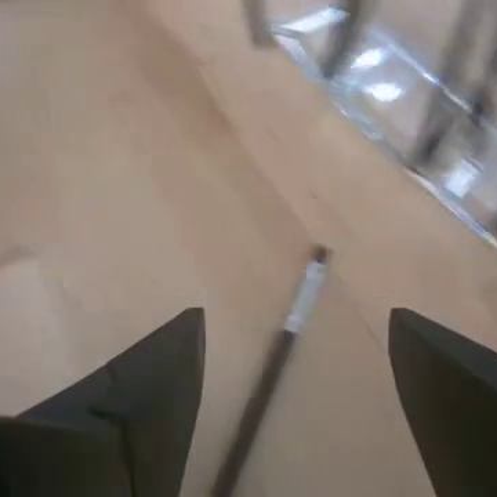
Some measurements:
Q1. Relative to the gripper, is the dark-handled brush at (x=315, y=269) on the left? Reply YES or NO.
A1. NO.

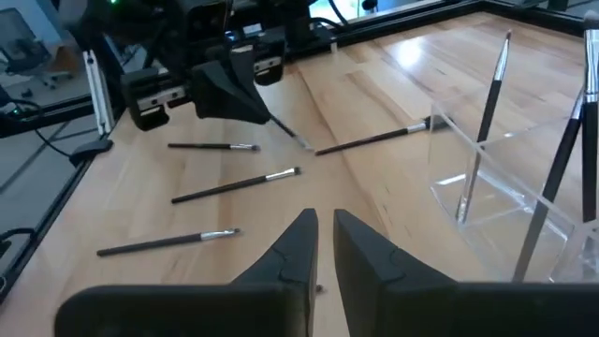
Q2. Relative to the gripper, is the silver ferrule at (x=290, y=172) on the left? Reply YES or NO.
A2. YES.

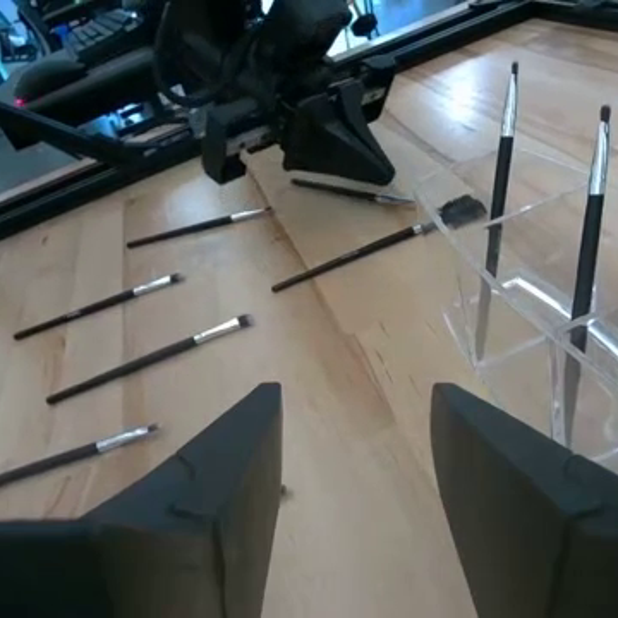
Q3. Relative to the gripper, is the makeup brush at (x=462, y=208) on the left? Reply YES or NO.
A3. NO.

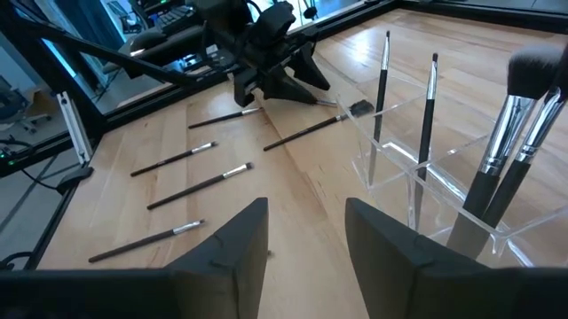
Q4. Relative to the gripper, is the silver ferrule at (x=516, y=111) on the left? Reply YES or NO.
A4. NO.

